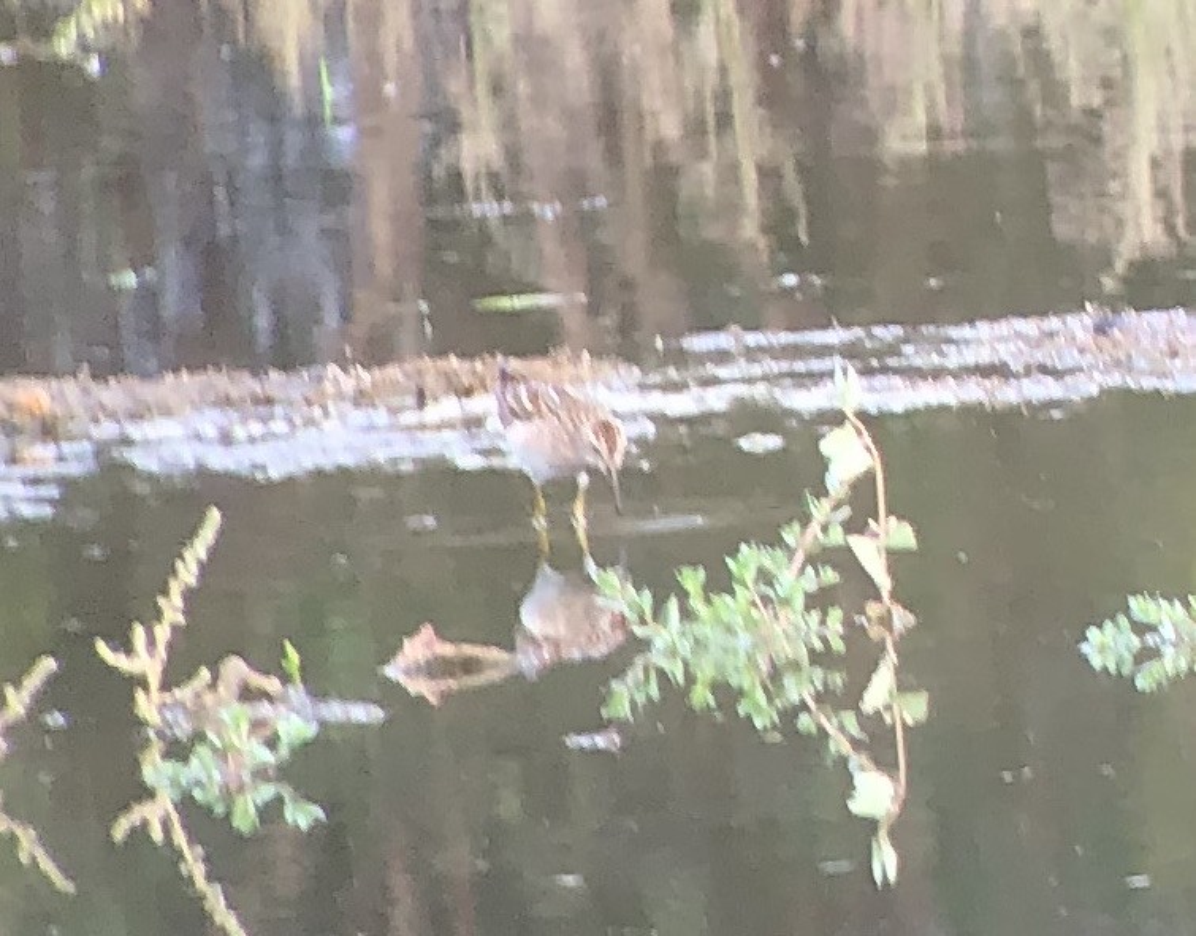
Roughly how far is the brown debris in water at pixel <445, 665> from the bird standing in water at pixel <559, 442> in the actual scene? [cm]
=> 19.2 centimetres
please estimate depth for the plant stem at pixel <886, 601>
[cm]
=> 160.4 centimetres
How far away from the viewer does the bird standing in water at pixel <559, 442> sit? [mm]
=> 1603 millimetres
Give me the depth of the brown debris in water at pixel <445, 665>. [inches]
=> 62.7 inches
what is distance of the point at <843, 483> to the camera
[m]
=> 1.603 metres
